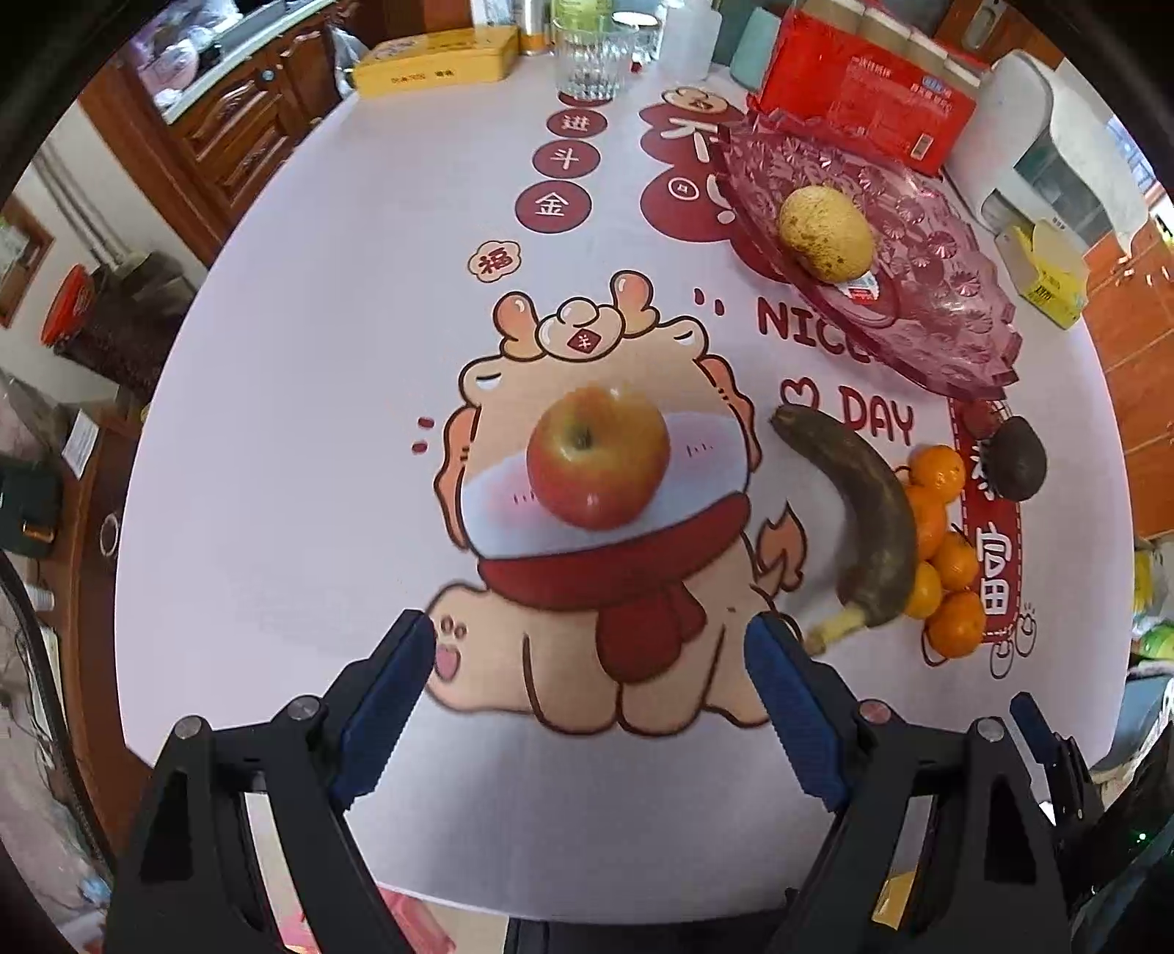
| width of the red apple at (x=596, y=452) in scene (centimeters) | 6 |
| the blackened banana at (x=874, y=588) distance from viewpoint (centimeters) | 18 |
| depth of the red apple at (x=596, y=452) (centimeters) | 18 |
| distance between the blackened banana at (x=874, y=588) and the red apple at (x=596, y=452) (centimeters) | 14 |
